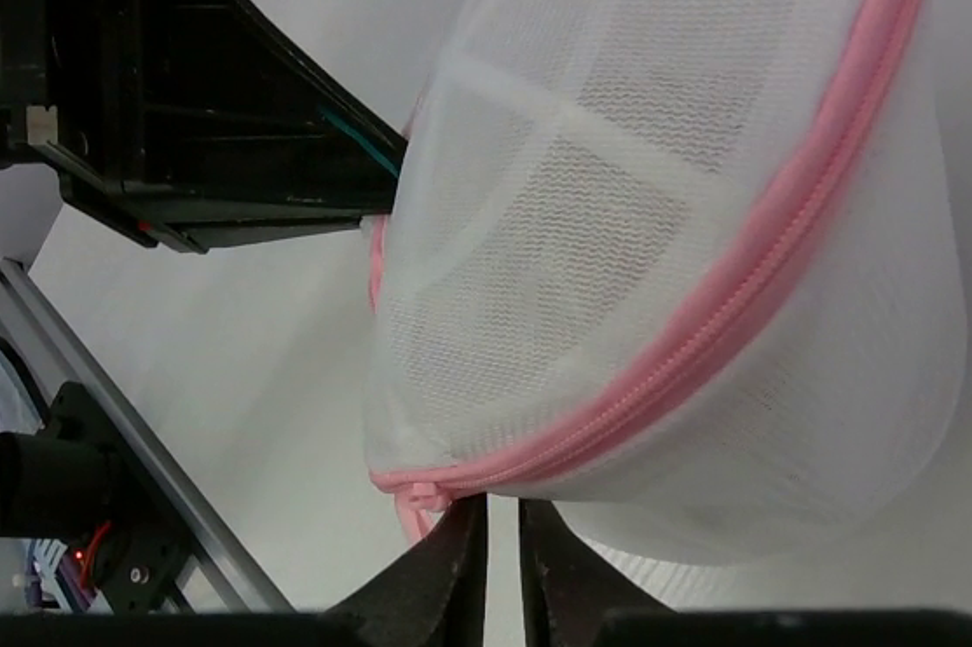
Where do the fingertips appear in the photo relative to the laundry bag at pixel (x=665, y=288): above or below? Below.
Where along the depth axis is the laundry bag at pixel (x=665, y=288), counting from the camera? About 9.4cm.
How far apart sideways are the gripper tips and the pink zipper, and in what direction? 3.4cm to the right.
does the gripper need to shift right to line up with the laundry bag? Yes.
